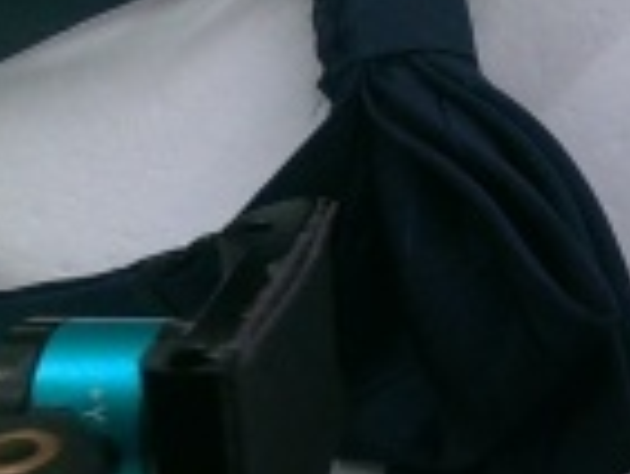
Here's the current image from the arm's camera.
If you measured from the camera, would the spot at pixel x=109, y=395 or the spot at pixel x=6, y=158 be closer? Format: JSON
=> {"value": "spot at pixel x=109, y=395"}
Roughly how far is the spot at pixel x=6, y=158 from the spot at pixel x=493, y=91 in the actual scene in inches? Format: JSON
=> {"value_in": 3.3}
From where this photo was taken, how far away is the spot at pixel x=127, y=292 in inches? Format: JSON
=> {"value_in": 4.4}
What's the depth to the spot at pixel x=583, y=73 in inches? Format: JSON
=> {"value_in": 5.1}
